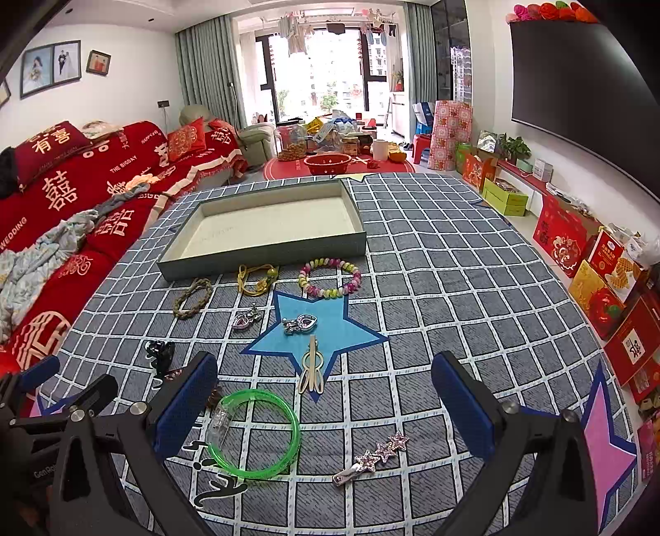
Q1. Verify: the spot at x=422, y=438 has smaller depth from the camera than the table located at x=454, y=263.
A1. yep

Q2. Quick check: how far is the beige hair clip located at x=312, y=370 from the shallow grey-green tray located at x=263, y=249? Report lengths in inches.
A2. 6.4 in

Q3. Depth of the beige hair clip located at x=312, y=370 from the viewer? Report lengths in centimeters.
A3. 20.7 cm

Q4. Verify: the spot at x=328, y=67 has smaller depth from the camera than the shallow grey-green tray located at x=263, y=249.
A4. nope

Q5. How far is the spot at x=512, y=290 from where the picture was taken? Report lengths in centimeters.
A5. 25.3 cm

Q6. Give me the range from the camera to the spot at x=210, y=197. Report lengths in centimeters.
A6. 57.4 cm

